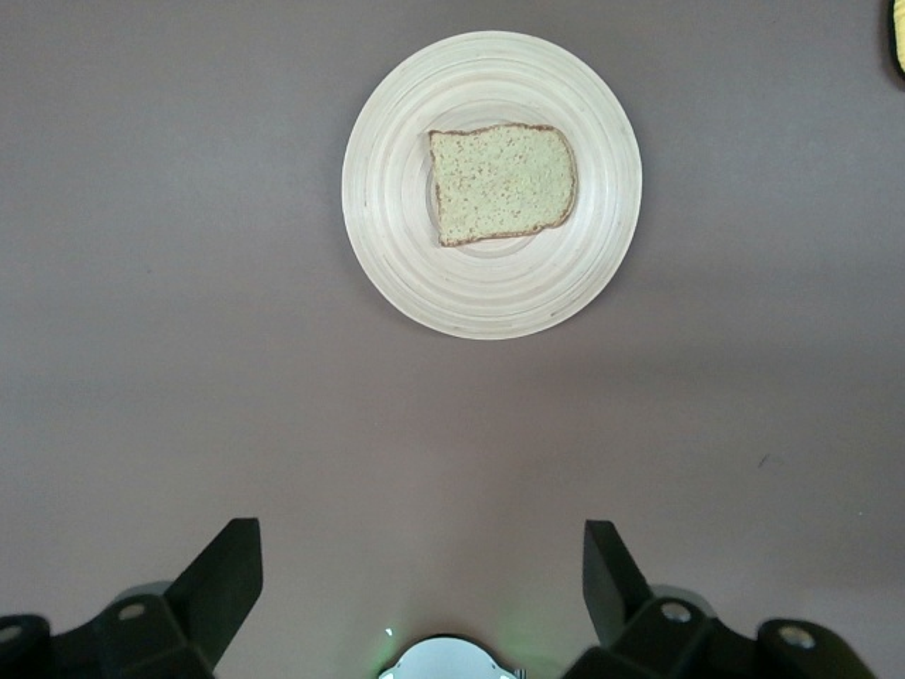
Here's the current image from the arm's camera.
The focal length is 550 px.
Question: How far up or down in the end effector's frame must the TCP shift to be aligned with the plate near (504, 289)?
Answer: It's 8.5 cm up in the gripper's frame.

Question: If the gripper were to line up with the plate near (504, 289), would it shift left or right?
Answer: Confirmed: right.

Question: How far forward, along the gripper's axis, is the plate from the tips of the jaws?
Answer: Around 43.4 cm forward.

